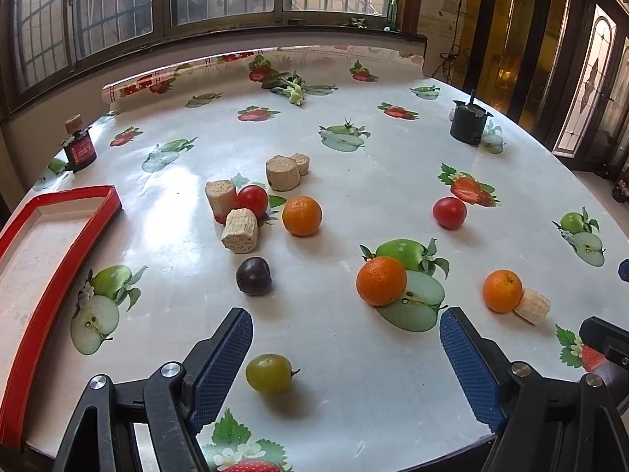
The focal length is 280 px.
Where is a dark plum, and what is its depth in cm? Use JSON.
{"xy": [253, 276], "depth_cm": 19.1}
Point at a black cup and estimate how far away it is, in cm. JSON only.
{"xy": [469, 121], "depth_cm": 41.2}
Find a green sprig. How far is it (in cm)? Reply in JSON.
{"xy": [297, 96], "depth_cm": 48.4}
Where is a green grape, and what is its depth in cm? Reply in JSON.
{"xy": [269, 374], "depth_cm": 14.2}
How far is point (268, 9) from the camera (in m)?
1.109
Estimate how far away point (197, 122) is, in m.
0.427
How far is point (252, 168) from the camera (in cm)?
32.3
